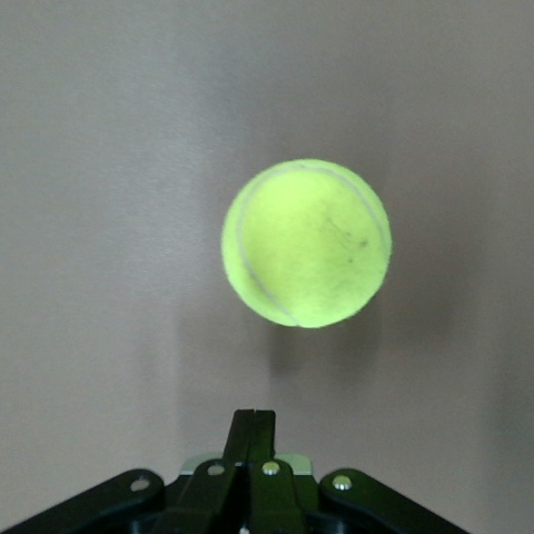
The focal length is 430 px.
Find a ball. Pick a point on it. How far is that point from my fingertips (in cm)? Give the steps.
Where the fingertips would meet: at (253, 434), depth ≈ 16.4 cm
Ball: at (305, 247), depth ≈ 15.3 cm
Forward = object depth - fingertip depth = 15.3 - 16.4 = -1.1 cm
Right of the fingertips ≈ 1.9 cm
Down from the fingertips ≈ -7.1 cm
Total distance = √(forward² + right² + down²) = √((-1.1)² + 1.9² + (-7.1)²) = 7.4 cm
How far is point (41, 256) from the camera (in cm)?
20.0
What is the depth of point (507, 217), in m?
0.205
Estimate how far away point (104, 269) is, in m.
0.202
